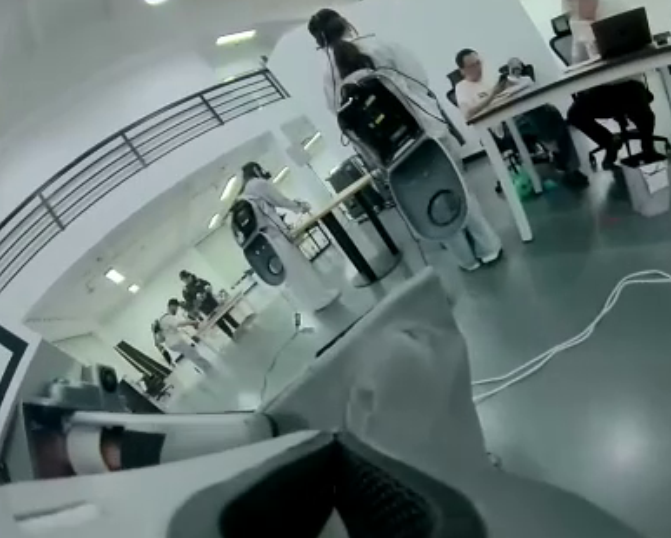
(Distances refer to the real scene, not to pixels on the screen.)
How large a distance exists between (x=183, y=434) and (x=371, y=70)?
134.9 cm

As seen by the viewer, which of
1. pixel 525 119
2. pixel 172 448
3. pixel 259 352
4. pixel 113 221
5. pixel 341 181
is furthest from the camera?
pixel 341 181

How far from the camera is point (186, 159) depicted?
3698mm

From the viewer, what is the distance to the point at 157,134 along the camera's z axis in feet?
11.49

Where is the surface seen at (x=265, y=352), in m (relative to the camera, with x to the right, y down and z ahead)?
(-0.722, 0.841, 2.531)

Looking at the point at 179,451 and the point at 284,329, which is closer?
the point at 179,451

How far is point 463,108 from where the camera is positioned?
191.0 centimetres

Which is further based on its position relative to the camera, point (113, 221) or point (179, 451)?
point (113, 221)

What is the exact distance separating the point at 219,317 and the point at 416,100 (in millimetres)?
3784

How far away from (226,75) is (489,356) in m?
5.85

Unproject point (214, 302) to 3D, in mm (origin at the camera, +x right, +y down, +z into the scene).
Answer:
(-1998, 515, 4090)

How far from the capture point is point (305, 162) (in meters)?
4.07

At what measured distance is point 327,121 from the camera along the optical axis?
4.50m

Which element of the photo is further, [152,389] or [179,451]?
[152,389]

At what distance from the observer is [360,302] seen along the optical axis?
208.3 cm

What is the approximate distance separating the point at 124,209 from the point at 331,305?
328.5 cm

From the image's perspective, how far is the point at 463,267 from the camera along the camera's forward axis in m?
1.56

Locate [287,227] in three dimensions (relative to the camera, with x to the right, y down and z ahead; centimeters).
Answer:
(-40.3, -35.7, 221.0)

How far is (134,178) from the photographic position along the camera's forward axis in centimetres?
327.6

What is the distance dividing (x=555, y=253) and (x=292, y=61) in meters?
5.06

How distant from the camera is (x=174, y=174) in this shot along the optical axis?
3.58 metres

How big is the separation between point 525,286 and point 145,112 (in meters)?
5.27

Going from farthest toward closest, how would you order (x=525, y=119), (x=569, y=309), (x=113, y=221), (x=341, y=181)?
(x=341, y=181), (x=113, y=221), (x=525, y=119), (x=569, y=309)
